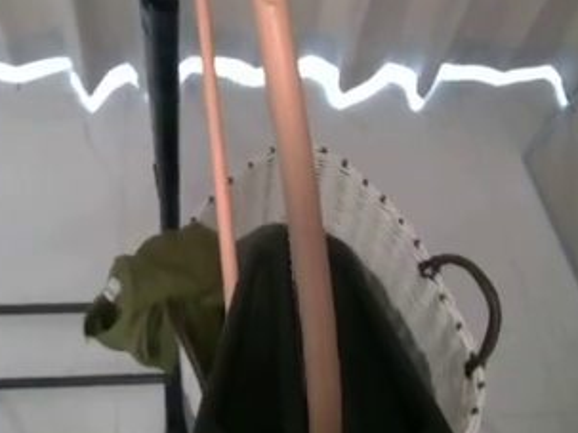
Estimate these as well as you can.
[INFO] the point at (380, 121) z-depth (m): 1.486
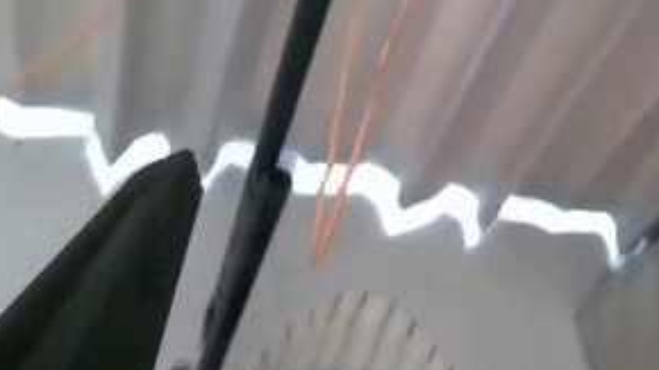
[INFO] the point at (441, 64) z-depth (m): 1.352
